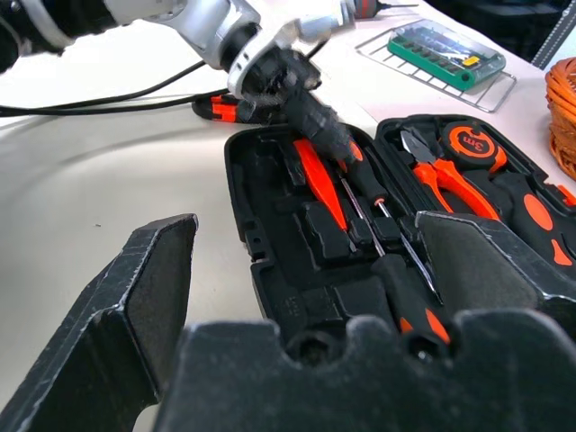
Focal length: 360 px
From the look of it, the round orange-faced tape near (470, 142) is 33 cm from the camera.
Of the spot at pixel (491, 50) and the spot at pixel (116, 157), the one in front from the camera's view is the spot at pixel (116, 157).
From where the picture was taken, the spot at pixel (151, 355) is about 6 cm away.
From the look of it, the spot at pixel (251, 375) is 4 cm from the camera.
